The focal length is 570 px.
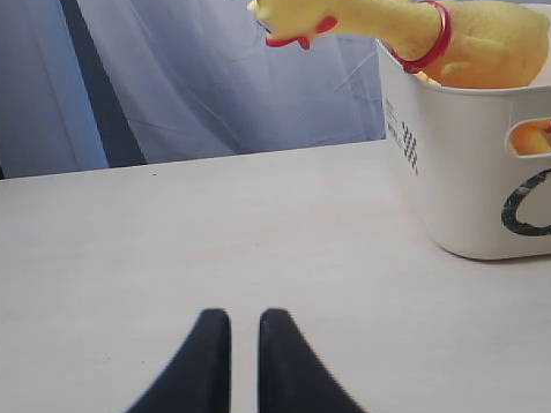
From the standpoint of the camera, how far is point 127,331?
1.428 feet

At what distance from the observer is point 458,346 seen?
388mm

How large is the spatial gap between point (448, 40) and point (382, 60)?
0.433 feet

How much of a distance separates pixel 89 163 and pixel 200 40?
42.2cm

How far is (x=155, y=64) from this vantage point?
90.3cm

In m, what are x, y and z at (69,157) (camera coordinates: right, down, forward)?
(-0.421, -0.100, 1.142)

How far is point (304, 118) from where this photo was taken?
880 millimetres

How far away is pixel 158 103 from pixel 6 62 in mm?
318

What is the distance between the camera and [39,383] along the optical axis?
0.396m

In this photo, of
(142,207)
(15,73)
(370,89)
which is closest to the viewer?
(142,207)

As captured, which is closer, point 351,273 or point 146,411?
point 146,411

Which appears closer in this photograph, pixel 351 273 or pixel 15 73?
pixel 351 273

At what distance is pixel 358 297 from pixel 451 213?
97mm

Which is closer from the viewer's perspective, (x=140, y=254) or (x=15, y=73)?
(x=140, y=254)

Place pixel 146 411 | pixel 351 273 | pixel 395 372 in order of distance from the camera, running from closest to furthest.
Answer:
pixel 146 411 → pixel 395 372 → pixel 351 273

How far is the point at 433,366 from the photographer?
375 millimetres

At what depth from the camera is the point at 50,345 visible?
16.97 inches

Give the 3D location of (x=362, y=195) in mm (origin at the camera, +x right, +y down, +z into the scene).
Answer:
(87, -11, 580)

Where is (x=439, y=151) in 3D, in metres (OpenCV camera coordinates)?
(0.122, -0.041, 0.434)

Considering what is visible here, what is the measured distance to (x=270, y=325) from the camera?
11.1 centimetres

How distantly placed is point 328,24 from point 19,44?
2.685ft

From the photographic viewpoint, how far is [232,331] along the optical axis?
1.392 ft

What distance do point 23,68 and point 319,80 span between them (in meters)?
0.570
